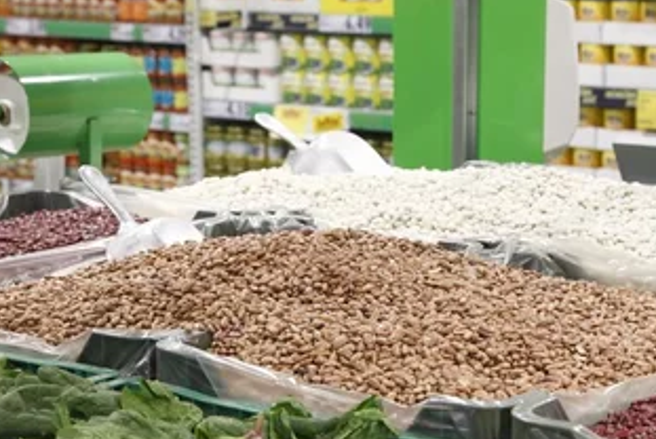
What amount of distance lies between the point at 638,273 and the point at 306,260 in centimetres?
61

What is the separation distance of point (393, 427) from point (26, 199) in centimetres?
198

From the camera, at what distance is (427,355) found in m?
2.09

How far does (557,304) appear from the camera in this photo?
2397 mm

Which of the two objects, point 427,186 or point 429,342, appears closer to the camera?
point 429,342

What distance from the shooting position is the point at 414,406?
1.90 m

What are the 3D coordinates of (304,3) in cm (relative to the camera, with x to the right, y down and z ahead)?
(-8, -79, 550)

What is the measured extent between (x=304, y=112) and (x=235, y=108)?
0.39 m

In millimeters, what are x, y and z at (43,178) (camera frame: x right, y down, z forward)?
(-709, -102, 3735)

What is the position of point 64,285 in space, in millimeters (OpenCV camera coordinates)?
(-462, 117, 2619)

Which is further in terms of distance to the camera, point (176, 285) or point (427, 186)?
point (427, 186)

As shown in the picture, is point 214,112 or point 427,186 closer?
point 427,186

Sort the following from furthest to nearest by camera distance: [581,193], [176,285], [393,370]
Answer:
[581,193] → [176,285] → [393,370]

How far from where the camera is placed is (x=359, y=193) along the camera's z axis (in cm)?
338

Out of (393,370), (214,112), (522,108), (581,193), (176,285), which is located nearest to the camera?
(393,370)

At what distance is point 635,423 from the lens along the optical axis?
6.14 ft

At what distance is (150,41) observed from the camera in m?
5.94

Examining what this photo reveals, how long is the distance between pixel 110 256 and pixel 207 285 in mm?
526

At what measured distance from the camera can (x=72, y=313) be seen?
7.96 ft

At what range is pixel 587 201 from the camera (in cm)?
315

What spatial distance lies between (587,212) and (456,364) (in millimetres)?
1080

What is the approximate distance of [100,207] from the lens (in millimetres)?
3465

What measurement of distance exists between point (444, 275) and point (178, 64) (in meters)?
3.59
